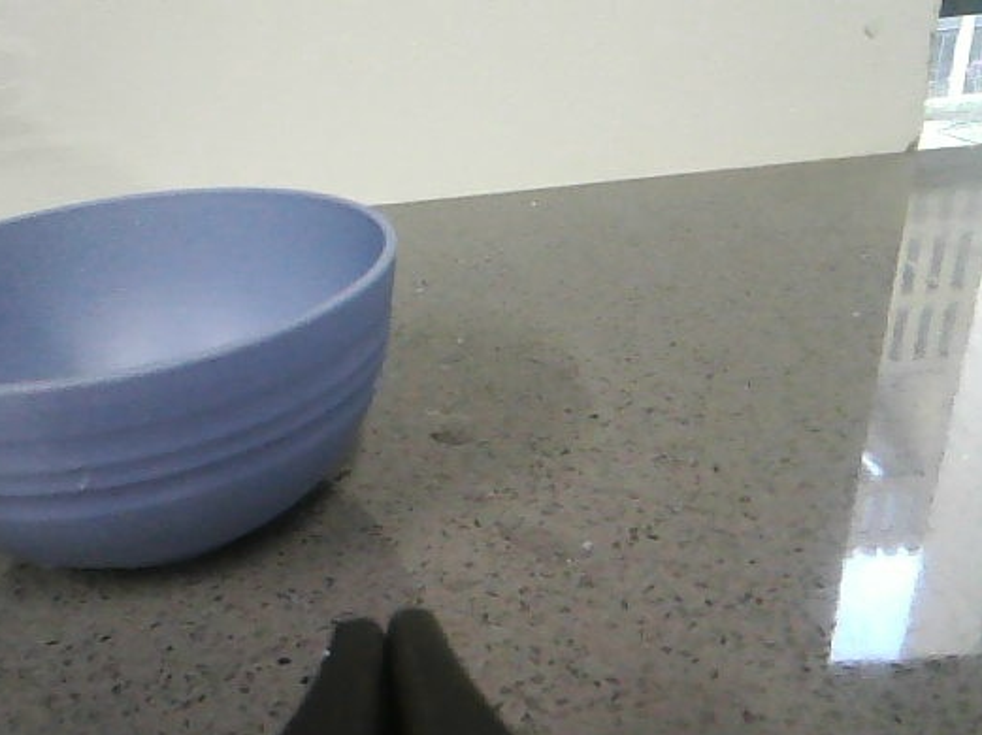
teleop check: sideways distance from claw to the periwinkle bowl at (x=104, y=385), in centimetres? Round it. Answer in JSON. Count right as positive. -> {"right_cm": -5}
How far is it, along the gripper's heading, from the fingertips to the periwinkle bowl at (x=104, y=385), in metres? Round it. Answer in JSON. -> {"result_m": 0.07}
